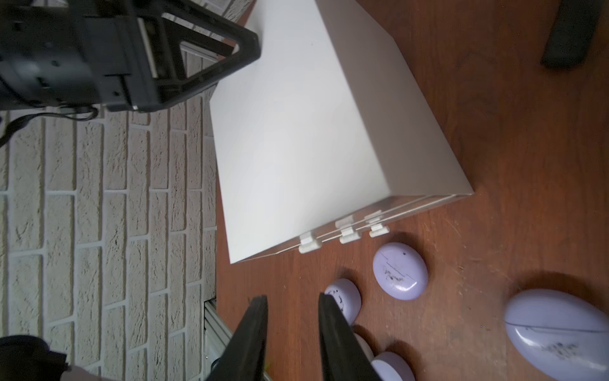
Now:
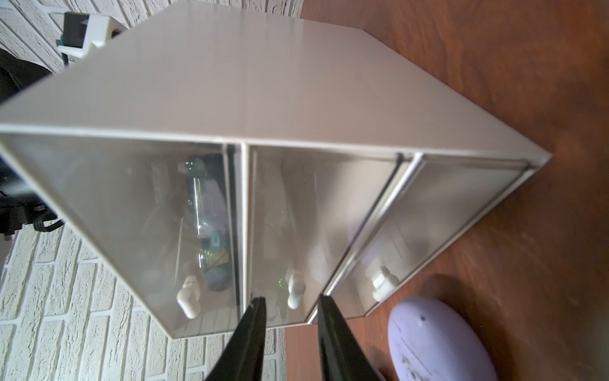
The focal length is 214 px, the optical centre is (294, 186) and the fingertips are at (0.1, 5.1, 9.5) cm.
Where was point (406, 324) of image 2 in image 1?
[392, 256]
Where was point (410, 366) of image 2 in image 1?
[390, 274]
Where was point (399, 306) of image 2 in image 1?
[387, 247]
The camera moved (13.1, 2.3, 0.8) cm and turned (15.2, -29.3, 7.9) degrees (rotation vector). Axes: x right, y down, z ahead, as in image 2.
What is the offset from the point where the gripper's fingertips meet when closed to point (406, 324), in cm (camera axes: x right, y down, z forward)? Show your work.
Same point in image 1: (392, 256)
Lens distortion: small
Corrected for the turn = (392, 256) rotated by (-15.2, 29.3, -7.9) degrees = (662, 362)
Shift in x = 662 − 406 = 256 px
Pixels from centre = 662 − 294 = 368 px
Depth = (focal length × move right − pixels from centre × move ahead) / shift = (214 × 13.1 − 368 × 0.8) / 256 = (2803.4 − 294.4) / 256 = 2509 / 256 = 9.8 cm
Right of the camera ≈ 5.2 cm
Down from the camera ≈ 5.9 cm
From the fingertips = (right, down, depth) − fingertips = (5.2, 5.9, 9.8) − (0.1, 5.1, 9.5) = (5.1, 0.8, 0.3) cm
Between the fingers? no
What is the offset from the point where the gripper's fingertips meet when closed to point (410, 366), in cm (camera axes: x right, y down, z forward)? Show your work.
Same point in image 1: (390, 274)
Lens distortion: small
Corrected for the turn = (390, 274) rotated by (-15.2, 29.3, -7.9) degrees = (675, 403)
Shift in x = 675 − 410 = 265 px
Pixels from centre = 675 − 294 = 381 px
Depth = (focal length × move right − pixels from centre × move ahead) / shift = (214 × 13.1 − 381 × 0.8) / 265 = (2803.4 − 304.8) / 265 = 2498.6 / 265 = 9.4 cm
Right of the camera ≈ 5.2 cm
Down from the camera ≈ 7.4 cm
From the fingertips = (right, down, depth) − fingertips = (5.2, 7.4, 9.4) − (0.1, 5.1, 9.5) = (5.1, 2.3, -0.1) cm
Between the fingers? no
